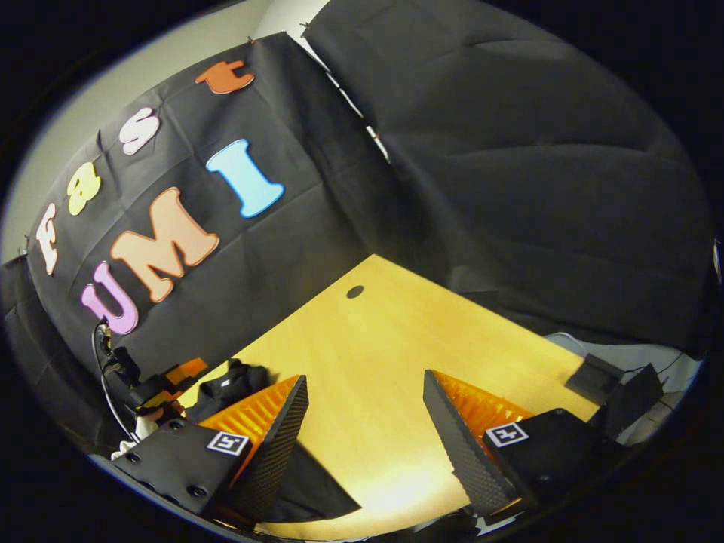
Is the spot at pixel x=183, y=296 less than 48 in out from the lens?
Yes
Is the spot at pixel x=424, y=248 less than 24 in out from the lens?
No
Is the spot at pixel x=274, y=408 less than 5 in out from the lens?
Yes
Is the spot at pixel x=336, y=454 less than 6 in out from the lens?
No
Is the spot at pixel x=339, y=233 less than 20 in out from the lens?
No
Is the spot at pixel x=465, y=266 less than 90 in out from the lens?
Yes
